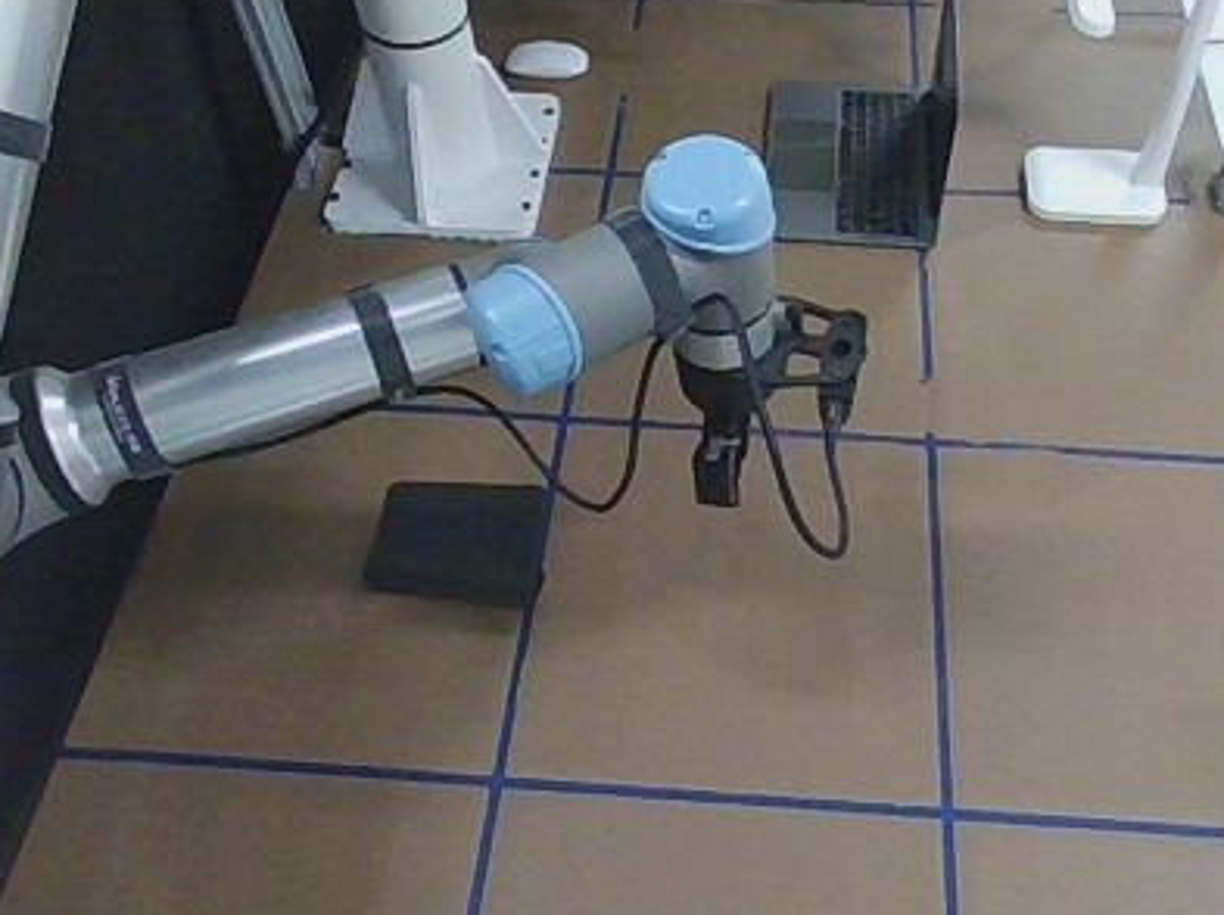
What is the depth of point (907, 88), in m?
1.572
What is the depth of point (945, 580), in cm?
114.1
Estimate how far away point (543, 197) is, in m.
1.441
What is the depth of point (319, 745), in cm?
104.2
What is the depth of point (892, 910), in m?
0.961
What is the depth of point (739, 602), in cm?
112.5
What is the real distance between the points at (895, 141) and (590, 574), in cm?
73.7
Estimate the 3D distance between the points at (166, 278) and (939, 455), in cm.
92.5
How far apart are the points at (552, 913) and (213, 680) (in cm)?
39.7
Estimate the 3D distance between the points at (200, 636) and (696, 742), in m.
0.490
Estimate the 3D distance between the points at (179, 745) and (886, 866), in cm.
64.0
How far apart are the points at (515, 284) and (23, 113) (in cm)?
25.5
